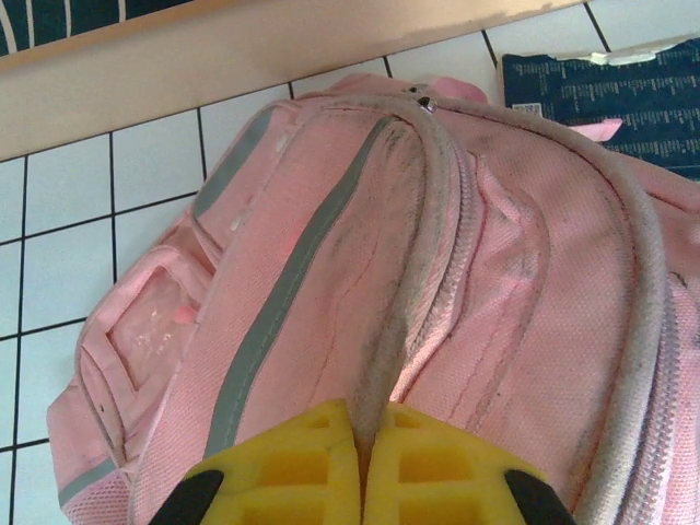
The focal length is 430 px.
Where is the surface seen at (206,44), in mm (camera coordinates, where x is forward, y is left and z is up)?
(380, 126, 196)

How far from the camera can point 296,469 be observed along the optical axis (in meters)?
0.072

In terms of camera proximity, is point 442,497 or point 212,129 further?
point 212,129

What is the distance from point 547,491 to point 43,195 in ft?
1.741

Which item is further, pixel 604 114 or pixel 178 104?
pixel 178 104

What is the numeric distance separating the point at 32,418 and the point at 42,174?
248 millimetres

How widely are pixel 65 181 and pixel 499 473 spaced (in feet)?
1.685

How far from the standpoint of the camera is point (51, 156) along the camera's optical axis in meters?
0.460

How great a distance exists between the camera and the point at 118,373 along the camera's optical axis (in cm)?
34.6

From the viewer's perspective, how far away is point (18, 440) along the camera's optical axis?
14.88 inches

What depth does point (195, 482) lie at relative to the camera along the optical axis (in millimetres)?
60

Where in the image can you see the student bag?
(306, 252)

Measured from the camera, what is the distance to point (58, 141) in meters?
0.458

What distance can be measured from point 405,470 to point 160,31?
0.405m

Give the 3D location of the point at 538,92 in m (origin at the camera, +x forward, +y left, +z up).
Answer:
(0.385, -0.171, 0.155)

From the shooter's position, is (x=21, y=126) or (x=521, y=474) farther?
(x=21, y=126)

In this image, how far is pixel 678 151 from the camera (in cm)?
35.4

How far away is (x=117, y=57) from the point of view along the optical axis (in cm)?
37.5
